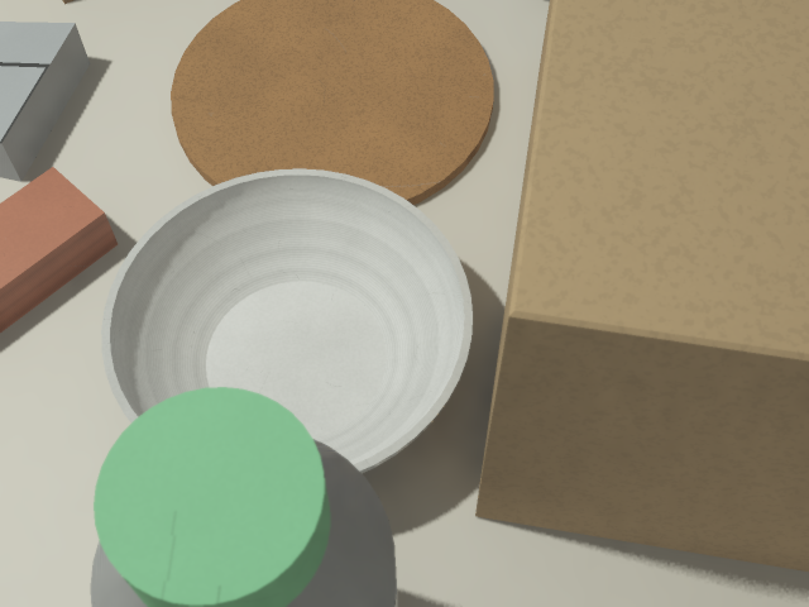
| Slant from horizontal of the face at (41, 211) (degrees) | 0° |
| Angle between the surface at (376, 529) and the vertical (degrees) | 27° |
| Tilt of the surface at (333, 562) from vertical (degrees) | 27° |
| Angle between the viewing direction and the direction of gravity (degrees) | 32° |
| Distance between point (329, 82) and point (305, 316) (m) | 0.08 meters |
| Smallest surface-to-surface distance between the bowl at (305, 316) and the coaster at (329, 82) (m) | 0.01 meters |
